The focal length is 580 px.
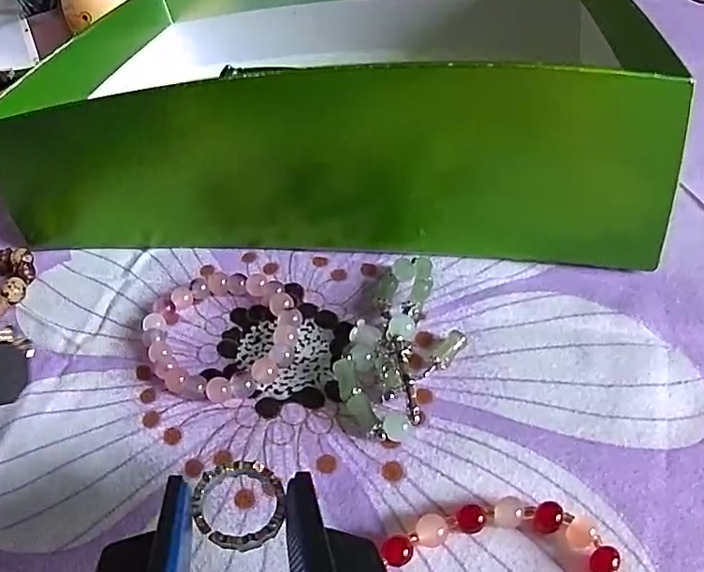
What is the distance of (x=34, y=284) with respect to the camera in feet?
0.75

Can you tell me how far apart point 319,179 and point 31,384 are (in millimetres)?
128

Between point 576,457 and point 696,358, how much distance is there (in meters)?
0.06

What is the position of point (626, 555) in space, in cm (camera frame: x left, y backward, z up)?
(-7.2, -12.2, -6.4)

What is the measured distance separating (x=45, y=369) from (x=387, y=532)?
13.8cm

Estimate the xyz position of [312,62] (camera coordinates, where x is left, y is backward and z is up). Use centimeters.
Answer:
(2.1, -35.6, 14.6)

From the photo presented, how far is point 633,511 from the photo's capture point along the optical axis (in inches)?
5.11

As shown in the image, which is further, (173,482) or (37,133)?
(37,133)

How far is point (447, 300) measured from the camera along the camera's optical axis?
19.1 centimetres

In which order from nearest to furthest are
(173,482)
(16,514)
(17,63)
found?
1. (173,482)
2. (16,514)
3. (17,63)

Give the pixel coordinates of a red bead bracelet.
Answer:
(524, 552)

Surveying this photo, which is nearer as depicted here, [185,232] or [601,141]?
[601,141]

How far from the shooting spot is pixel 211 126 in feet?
0.60

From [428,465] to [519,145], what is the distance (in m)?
0.10

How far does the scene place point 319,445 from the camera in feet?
0.52

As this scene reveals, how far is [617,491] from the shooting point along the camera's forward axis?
135 millimetres

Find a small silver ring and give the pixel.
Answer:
(239,507)

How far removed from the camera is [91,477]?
0.15m

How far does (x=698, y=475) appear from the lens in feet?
0.44
